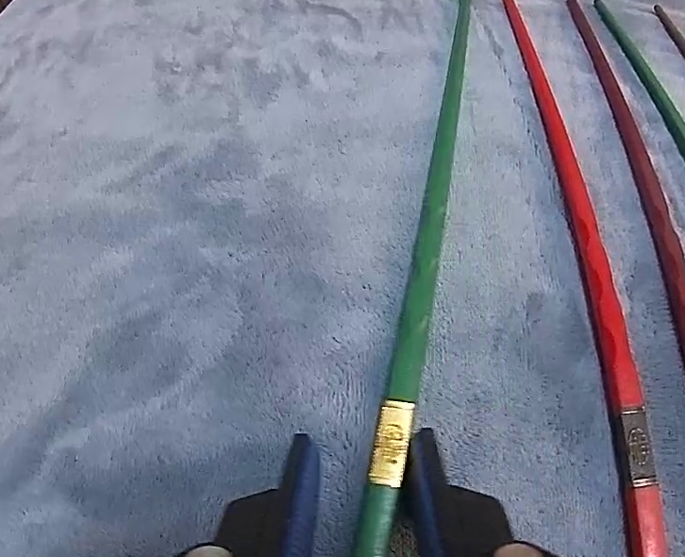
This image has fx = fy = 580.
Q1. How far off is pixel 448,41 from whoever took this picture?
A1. Maybe 21.6 centimetres.

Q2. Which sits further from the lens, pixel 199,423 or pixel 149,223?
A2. Pixel 149,223 is more distant.

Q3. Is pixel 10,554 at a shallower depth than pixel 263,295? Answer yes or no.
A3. yes

